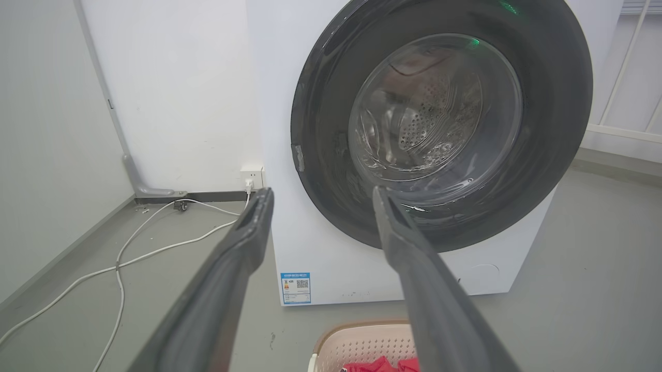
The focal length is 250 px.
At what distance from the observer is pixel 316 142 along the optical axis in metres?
0.42

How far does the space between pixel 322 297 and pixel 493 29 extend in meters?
0.65

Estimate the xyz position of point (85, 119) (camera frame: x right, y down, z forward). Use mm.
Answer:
(-874, -213, 871)

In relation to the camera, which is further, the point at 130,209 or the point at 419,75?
the point at 130,209

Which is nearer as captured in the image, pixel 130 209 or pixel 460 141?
pixel 460 141

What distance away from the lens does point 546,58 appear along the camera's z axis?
366 mm

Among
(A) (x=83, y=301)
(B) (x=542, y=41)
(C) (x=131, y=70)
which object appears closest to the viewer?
(B) (x=542, y=41)

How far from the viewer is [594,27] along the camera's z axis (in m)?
0.39

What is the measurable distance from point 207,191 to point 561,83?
125.6cm

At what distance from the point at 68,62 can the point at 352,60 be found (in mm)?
1017

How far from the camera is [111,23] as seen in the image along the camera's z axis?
2.777ft

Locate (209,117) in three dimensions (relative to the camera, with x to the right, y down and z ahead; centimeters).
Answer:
(-48.2, -24.7, 102.0)

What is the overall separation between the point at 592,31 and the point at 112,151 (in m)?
1.45

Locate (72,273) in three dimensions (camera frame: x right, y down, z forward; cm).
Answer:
(-85.9, 31.9, 80.5)

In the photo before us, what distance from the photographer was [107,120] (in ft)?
3.17

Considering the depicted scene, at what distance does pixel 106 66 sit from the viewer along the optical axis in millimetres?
910

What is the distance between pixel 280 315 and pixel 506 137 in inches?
26.22

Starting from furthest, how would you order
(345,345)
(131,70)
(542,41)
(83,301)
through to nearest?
(131,70)
(83,301)
(345,345)
(542,41)

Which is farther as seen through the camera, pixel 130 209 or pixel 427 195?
pixel 130 209

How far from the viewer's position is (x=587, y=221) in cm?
97.6

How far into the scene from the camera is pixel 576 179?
1286mm

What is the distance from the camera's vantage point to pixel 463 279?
64.1 centimetres

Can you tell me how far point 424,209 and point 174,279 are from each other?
30.61 inches
